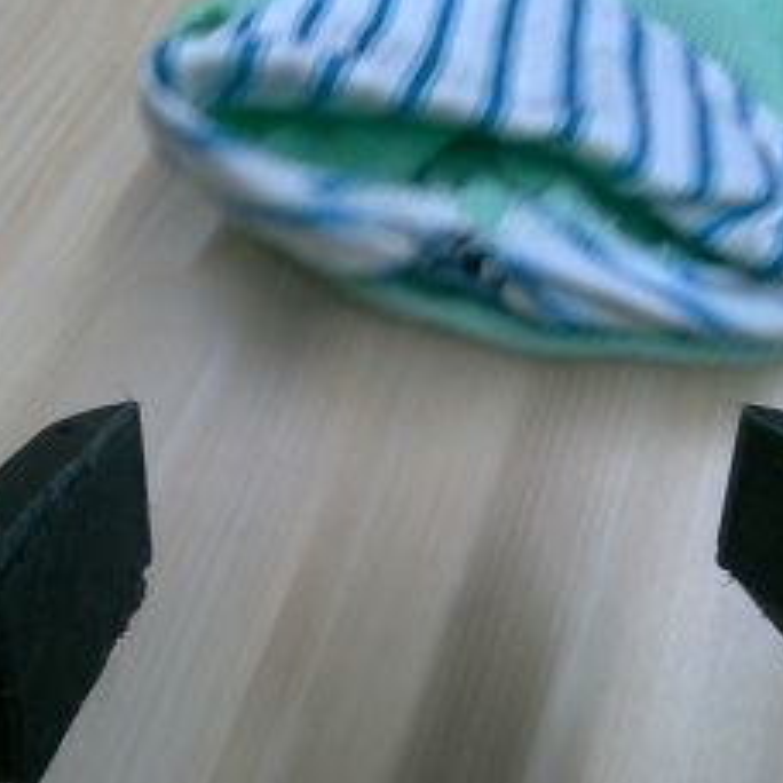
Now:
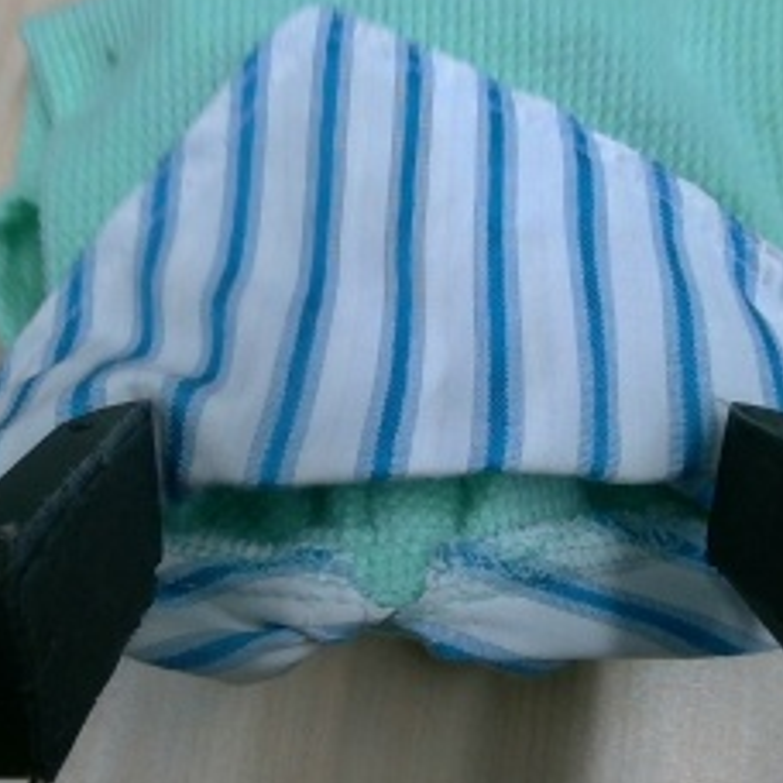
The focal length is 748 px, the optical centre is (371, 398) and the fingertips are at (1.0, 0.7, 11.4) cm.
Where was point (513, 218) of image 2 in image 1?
[586, 40]
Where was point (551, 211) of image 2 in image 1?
[612, 43]
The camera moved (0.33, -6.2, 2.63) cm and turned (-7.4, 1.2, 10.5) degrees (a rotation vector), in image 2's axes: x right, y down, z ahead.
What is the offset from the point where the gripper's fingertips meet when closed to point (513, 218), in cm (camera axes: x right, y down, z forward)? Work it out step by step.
In image 1: (586, 40)
Lens distortion: small
Corrected for the turn = (586, 40) rotated by (7.4, -1.2, -10.5) degrees = (502, -120)
Parallax in y = -120 - 218 = -338 px
Pixels from centre = -120 - 398 = -518 px
Depth = (focal length * move down - pixels from centre * move ahead) / parallax = (748 * (-6.2) - (-518) * 2.63) / (-338) = (-4637.6 - (-1362.34)) / (-338) = -3275.26 / (-338) = 9.7 cm
Right of the camera = (x - centre x) * depth / focal length = (513 - 371) * 9.7 / 748 = 1.8 cm
Down from the camera = (y - centre y) * depth / focal length = (218 - 398) * 9.7 / 748 = -2.3 cm
Offset = (right, down, depth) - fingertips = (1.8, -2.3, 9.7) - (1.0, 0.7, 11.4) = (0.8, -3.0, -1.7) cm
Is that point where the fingertips would close? no
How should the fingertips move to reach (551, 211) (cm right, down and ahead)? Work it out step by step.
In image 1: (612, 43)
Lens distortion: small
Corrected for the turn = (612, 43) rotated by (7.4, -1.2, -10.5) degrees = (530, -122)
Parallax in y = -122 - 211 = -333 px
Pixels from centre = -122 - 398 = -520 px
Depth = (focal length * move down - pixels from centre * move ahead) / parallax = (748 * (-6.2) - (-520) * 2.63) / (-333) = (-4637.6 - (-1367.6)) / (-333) = -3270 / (-333) = 9.8 cm
Right of the camera = (x - centre x) * depth / focal length = (551 - 371) * 9.8 / 748 = 2.4 cm
Down from the camera = (y - centre y) * depth / focal length = (211 - 398) * 9.8 / 748 = -2.5 cm
Offset = (right, down, depth) - fingertips = (2.4, -2.5, 9.8) - (1.0, 0.7, 11.4) = (1.4, -3.2, -1.6) cm
Is that point where the fingertips would close? no
